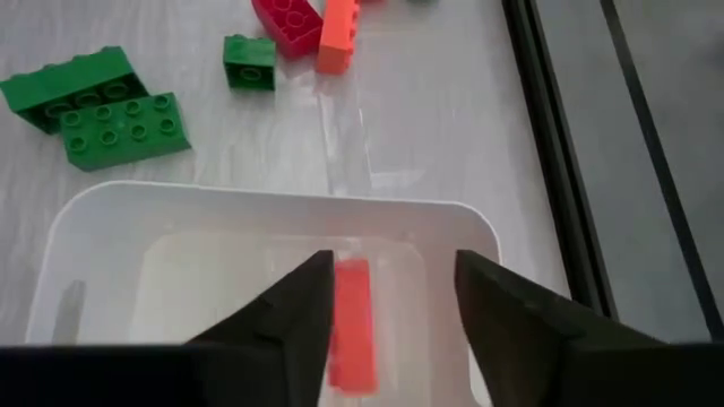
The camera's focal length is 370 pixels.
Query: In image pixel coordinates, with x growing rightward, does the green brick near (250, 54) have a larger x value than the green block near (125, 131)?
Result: Yes.
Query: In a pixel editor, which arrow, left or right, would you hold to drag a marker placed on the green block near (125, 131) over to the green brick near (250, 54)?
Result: Right.
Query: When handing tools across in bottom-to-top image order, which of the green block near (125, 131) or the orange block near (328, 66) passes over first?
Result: The green block.
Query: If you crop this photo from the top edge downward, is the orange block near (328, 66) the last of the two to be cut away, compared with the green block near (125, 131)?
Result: No.
